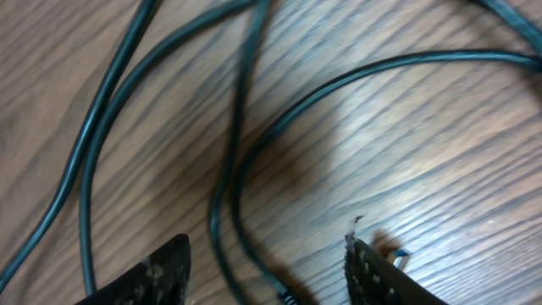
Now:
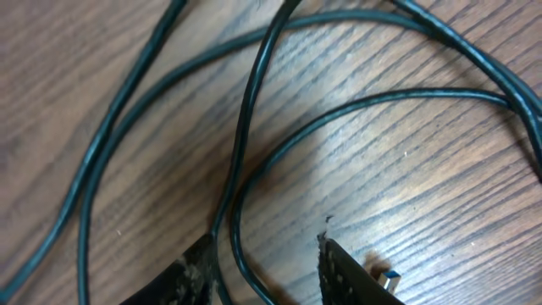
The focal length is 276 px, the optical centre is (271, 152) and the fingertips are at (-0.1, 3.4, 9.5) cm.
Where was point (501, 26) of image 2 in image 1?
out of view
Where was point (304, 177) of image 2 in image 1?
[308, 151]
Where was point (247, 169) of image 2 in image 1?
[247, 144]
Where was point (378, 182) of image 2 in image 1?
[387, 156]
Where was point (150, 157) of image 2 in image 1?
[148, 130]
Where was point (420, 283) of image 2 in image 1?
[432, 262]
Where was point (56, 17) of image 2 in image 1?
out of view
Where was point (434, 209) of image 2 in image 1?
[448, 185]
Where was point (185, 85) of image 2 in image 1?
[181, 53]
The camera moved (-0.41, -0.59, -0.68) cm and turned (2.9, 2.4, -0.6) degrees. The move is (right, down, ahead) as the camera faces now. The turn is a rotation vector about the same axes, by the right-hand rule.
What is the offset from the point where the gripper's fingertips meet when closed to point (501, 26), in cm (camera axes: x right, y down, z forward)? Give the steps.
Match in image 1: out of view, so can't triangulate
Depth by eye ≈ 11.9 cm
Right of the camera = (x − centre x) × depth ÷ focal length = (501 − 271) × 11.9 ÷ 276 = 9.9 cm
Down from the camera = (y − centre y) × depth ÷ focal length = (26 − 152) × 11.9 ÷ 276 = -5.4 cm
From the fingertips = (right, down, depth) − fingertips = (9.9, -5.4, 11.9) − (-0.1, 3.4, 9.5) = (10.0, -8.8, 2.4) cm
Would the fingertips close on that exact spot? no
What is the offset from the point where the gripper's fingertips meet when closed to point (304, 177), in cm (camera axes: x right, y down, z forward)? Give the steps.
Match in image 1: (308, 151)
Lens distortion: small
Without the rotation = (308, 151) rotated by (-2.9, -2.4, 0.6) degrees = (296, 165)
Parallax in y = 165 − 177 = -12 px
Pixels from centre = 165 − 152 = 13 px
Depth = (focal length × move down − pixels from centre × move ahead) ÷ parallax = (276 × (-0.59) − 13 × (-0.68)) ÷ (-12) = (-162.84 − (-8.84)) ÷ (-12) = -154 ÷ (-12) = 12.8 cm
Right of the camera = (x − centre x) × depth ÷ focal length = (304 − 271) × 12.8 ÷ 276 = 1.5 cm
Down from the camera = (y − centre y) × depth ÷ focal length = (177 − 152) × 12.8 ÷ 276 = 1.2 cm
From the fingertips = (right, down, depth) − fingertips = (1.5, 1.2, 12.8) − (-0.1, 3.4, 9.5) = (1.6, -2.2, 3.3) cm
Would the fingertips close on that exact spot? no
